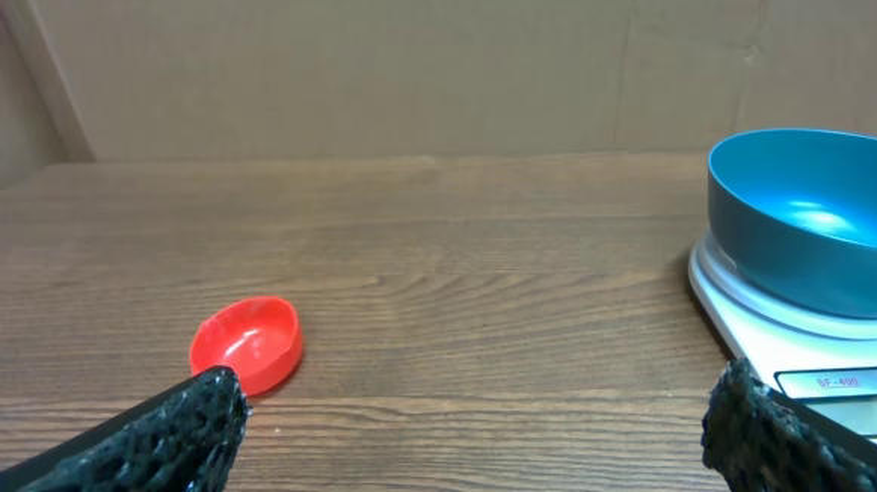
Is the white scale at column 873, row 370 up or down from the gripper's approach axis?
Down.
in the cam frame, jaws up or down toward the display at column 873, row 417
Down.
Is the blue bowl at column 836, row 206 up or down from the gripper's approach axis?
Down.
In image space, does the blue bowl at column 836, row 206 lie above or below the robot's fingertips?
Above.
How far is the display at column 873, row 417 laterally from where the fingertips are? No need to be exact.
Right: 201 millimeters.
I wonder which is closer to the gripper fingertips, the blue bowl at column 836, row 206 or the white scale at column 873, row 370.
The white scale.
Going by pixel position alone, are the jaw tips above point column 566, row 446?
Yes.
